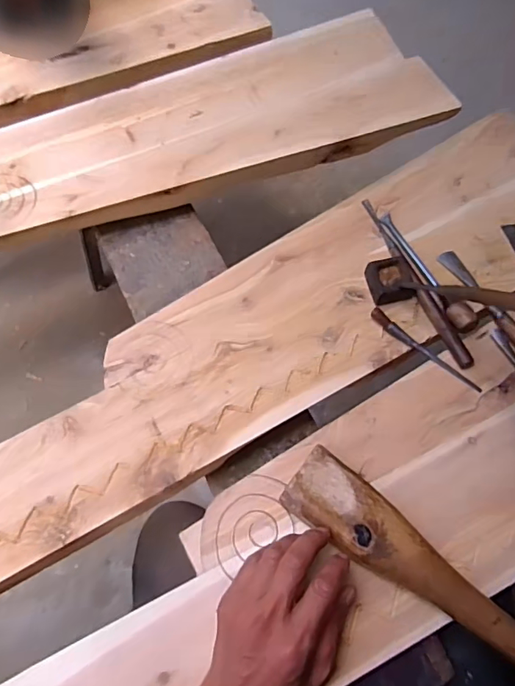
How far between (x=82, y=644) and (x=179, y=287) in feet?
1.390

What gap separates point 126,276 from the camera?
67.4 cm

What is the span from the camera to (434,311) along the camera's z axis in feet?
1.837

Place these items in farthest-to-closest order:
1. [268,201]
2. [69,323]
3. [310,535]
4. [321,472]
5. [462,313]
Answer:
[268,201] → [69,323] → [462,313] → [321,472] → [310,535]

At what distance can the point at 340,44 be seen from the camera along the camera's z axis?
0.787m

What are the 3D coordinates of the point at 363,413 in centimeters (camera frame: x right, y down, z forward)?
(11.7, 7.8, 52.5)

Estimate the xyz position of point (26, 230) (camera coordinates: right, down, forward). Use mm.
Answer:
(-310, -151, 643)

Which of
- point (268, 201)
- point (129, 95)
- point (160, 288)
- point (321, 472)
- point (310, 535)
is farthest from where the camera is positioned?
point (268, 201)

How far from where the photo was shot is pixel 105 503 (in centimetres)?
48.9

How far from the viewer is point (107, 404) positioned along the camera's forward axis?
0.530 metres

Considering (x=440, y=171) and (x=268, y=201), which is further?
(x=268, y=201)

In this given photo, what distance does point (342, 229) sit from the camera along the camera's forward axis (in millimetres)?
626

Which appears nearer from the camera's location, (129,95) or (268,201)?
(129,95)

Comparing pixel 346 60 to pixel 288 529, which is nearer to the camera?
pixel 288 529

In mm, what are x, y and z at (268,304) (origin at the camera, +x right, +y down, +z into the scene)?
(13, -46, 577)

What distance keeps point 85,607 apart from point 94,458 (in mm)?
683

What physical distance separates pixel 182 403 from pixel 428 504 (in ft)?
0.904

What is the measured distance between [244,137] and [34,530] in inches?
22.40

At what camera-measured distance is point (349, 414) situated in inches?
20.67

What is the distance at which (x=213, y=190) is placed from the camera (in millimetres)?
688

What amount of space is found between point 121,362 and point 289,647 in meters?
0.336

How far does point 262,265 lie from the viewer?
0.602 meters

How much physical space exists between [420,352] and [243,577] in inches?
12.15
